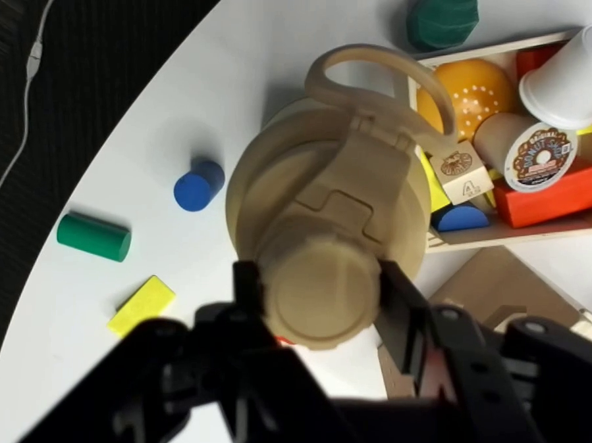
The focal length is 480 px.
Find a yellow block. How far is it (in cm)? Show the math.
Location: (141, 305)
Endpoints: (116, 334), (166, 285)
Apparent span = √((166 − 116)² + (334 − 285)²) = 70 px
Real span ≈ 6.7 cm
Distance = focal length × real span / apparent span = 480 × 6.7 / 70 = 45.9 cm
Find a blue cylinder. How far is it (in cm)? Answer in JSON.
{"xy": [197, 185], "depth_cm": 35.8}
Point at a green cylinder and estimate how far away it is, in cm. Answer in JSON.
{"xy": [93, 237], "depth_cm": 42.8}
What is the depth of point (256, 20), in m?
0.370
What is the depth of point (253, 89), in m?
0.386
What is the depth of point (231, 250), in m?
0.434
